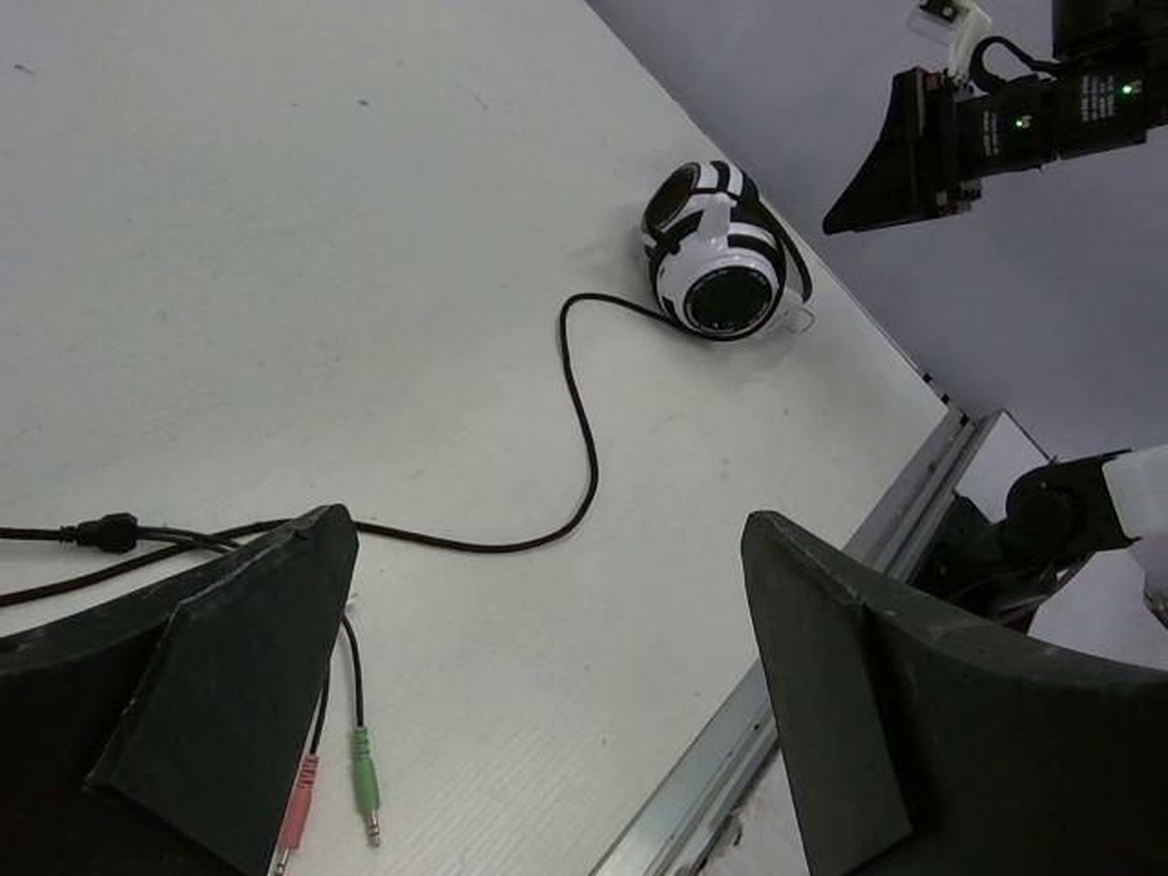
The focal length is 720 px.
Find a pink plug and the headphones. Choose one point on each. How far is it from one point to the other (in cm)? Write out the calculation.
Pink plug: pixel (298, 831), depth ≈ 28.2 cm
Headphones: pixel (716, 245), depth ≈ 50.9 cm
Gap in the image plane ≈ 36.4 cm
Depth gap = 50.9 - 28.2 = 22.7 cm
Total distance = √(gap in the image plane² + depth gap²) = √(36.4² + 22.7²) = 42.9 cm
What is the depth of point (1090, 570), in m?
0.70
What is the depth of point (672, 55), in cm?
83.3
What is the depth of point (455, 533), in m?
0.39
